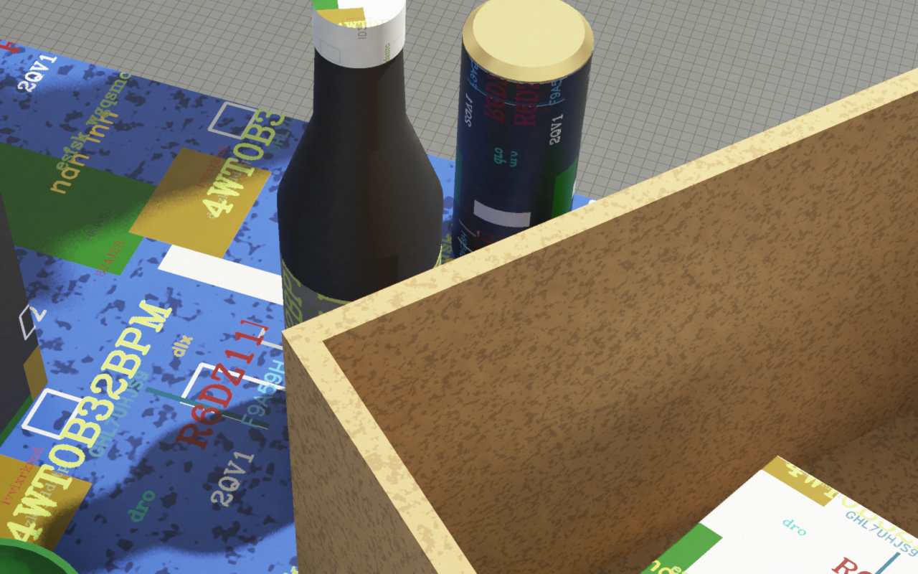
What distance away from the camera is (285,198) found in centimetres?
58.8

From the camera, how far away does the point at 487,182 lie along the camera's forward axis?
703mm

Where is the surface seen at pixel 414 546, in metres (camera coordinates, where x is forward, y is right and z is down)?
(0.418, -0.011, 0.065)

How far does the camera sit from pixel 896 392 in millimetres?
693

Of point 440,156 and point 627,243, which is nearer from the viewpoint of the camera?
point 627,243

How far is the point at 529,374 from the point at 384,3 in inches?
4.95

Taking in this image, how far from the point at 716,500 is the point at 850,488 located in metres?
0.060

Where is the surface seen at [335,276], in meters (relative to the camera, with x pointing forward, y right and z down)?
(0.589, -0.044, -0.004)

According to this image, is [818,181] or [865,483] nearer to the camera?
[818,181]

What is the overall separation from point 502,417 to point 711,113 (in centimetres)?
126.7

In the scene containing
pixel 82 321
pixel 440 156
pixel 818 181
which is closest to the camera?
pixel 818 181

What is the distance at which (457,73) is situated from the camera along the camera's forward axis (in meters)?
1.780

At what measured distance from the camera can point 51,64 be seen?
83.9 cm

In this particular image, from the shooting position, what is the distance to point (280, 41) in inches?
70.94

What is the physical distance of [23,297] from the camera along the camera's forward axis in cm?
66.5

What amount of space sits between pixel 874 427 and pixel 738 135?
3.468 ft

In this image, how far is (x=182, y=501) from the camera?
0.676 meters
